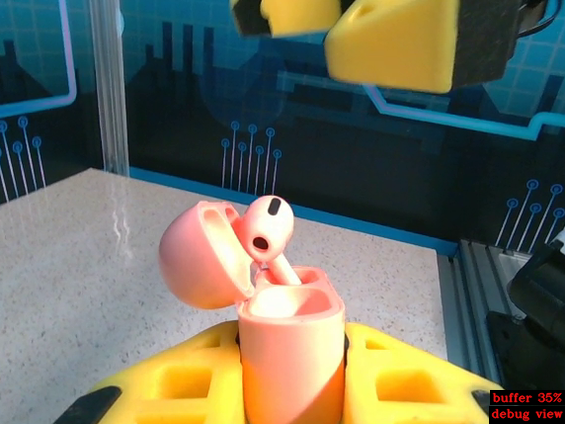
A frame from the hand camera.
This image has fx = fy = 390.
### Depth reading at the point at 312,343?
2.6 in

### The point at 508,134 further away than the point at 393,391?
Yep

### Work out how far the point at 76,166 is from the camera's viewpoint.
30.3 in

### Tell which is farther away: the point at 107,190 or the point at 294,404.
The point at 107,190

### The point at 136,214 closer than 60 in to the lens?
Yep

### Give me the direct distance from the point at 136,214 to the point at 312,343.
25.1 in

